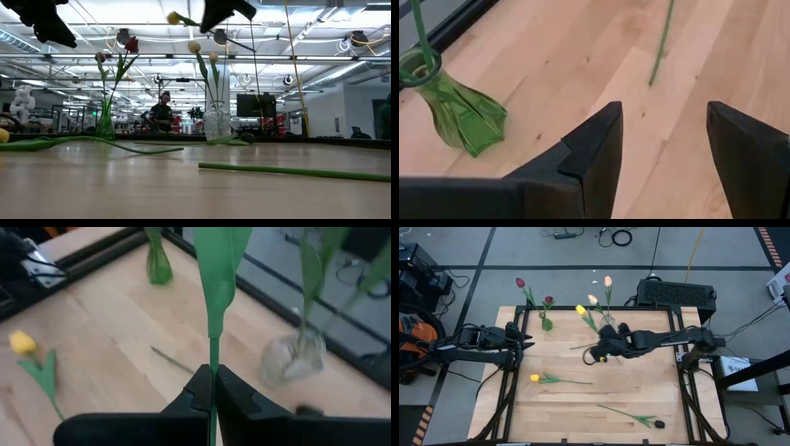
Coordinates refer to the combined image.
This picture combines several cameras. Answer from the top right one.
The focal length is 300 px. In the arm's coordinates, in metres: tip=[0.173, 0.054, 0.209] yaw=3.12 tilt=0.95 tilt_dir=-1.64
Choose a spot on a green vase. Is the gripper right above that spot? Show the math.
Green vase: at (458, 107)
Going straight down, the gripper lands at: (633, 217)
Offset right in the picture ≈ -0.163 m
Offset up in the picture ≈ 0.079 m
Picture right, in the arm's axes = (cos(yaw), sin(yaw)) = (cos(3.12), sin(3.12)) = (-1.000, 0.022)
Picture up, in the arm's axes = (-sin(yaw), cos(yaw)) = (-0.022, -1.000)
Move = offset right × picture right + offset up × picture up = -0.163 × (-1.000, 0.022) + 0.079 × (-0.022, -1.000) = (0.161, -0.083) m
Target = tip + move = (0.173, 0.054) + (0.161, -0.083) = (0.334, -0.029) m
Length of the move = √(0.161² + (-0.083)²) = 0.181 m
Lined up (within 0.02 m)? 0.181 ≥ 0.02, so no
